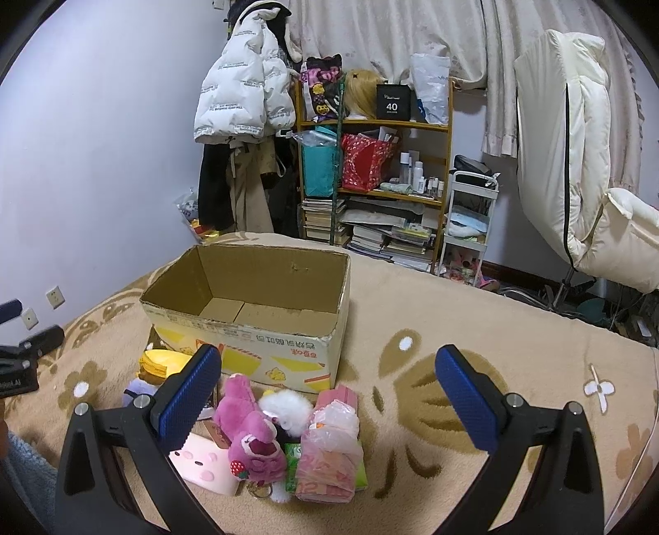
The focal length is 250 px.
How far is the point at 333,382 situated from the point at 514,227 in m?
1.291

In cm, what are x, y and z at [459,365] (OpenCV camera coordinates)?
(5.0, 3.6, 8.4)

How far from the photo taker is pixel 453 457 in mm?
193

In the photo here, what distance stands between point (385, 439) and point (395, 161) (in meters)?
1.166

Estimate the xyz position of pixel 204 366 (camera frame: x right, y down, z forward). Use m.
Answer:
(-0.048, 0.037, 0.086)

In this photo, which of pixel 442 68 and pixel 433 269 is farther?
pixel 433 269

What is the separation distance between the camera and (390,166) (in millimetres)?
1124

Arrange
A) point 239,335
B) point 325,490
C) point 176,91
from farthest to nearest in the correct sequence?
point 176,91
point 239,335
point 325,490

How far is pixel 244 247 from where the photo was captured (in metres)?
0.354

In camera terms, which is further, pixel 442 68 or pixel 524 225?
pixel 524 225

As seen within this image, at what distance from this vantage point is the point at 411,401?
264mm

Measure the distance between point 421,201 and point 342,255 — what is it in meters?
0.824

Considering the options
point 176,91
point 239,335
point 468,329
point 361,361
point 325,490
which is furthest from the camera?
point 176,91

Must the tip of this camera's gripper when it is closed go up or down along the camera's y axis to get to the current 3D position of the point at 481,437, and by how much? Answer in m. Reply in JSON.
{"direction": "down", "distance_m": 0.017}

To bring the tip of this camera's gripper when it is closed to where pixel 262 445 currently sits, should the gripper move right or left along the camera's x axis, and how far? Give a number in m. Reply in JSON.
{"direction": "left", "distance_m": 0.058}

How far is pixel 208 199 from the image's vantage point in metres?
1.128

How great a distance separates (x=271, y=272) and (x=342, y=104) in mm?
973

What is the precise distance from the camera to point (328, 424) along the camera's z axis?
209 mm

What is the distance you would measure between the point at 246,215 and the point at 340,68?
35.36 inches

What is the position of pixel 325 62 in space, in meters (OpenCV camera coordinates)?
(-0.011, -0.935, 0.843)

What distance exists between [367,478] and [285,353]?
156mm

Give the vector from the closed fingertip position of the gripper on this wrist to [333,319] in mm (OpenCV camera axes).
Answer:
(6, 34, 248)

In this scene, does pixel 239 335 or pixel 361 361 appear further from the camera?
pixel 361 361

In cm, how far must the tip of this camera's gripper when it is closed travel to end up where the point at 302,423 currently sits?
15.0

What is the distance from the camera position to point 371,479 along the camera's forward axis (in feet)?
0.615

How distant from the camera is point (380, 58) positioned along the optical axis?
90.0 centimetres

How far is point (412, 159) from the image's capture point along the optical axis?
3.474ft
